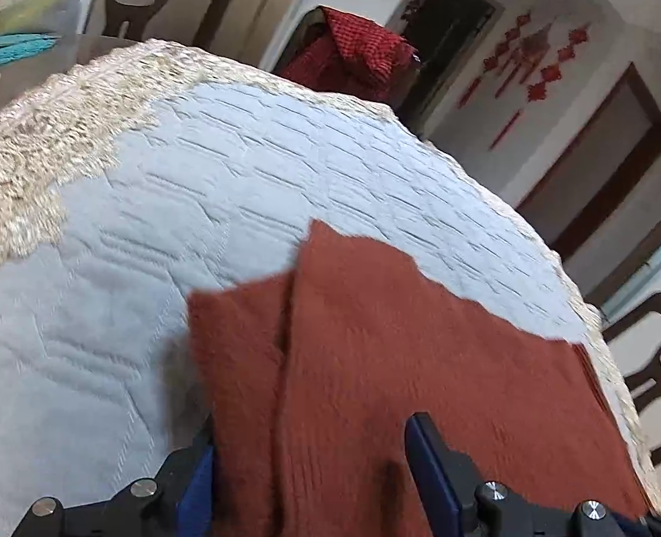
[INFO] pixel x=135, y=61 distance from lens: 0.356 metres.
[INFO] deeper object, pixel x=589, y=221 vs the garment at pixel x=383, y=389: Pixel x=589, y=221.
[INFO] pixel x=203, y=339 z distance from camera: 0.124 metres.
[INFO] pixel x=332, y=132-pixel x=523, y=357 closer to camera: Pixel x=523, y=357.
